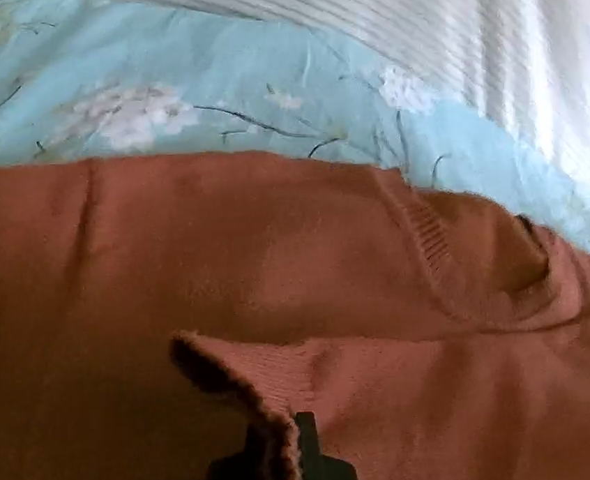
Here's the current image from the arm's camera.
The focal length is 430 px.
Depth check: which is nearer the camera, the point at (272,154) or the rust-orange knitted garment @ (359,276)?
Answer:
the rust-orange knitted garment @ (359,276)
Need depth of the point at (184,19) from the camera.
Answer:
30.9 cm
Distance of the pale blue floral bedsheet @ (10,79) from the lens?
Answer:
21.0 cm
